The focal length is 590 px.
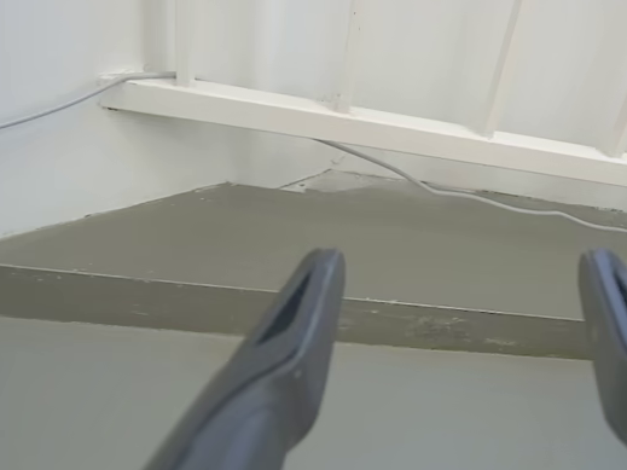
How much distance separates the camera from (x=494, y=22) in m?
0.89

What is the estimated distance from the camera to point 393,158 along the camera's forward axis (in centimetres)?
96.6

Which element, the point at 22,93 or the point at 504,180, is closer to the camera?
the point at 22,93

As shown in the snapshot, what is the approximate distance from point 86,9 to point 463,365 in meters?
0.59

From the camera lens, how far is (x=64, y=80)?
27.45 inches

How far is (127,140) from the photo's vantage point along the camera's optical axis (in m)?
0.79

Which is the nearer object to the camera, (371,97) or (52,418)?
(52,418)

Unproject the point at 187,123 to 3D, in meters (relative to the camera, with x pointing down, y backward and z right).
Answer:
(-0.149, -0.837, -0.163)

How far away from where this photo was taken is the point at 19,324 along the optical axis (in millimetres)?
751

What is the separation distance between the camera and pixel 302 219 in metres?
0.86

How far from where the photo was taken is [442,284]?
769 mm

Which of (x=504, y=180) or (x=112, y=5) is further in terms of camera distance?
(x=504, y=180)

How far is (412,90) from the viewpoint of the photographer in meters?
0.96

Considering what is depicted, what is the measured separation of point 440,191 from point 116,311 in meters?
0.51

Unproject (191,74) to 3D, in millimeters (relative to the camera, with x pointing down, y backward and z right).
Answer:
(-190, -739, -140)

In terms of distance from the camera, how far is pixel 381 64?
940 millimetres

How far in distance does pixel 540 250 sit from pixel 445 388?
11.34 inches

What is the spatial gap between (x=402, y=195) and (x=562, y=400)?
406 mm

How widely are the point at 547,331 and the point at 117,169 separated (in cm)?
59.3

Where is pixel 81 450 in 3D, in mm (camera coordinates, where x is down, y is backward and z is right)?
(209, -624, -222)

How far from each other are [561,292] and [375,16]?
49.7 centimetres
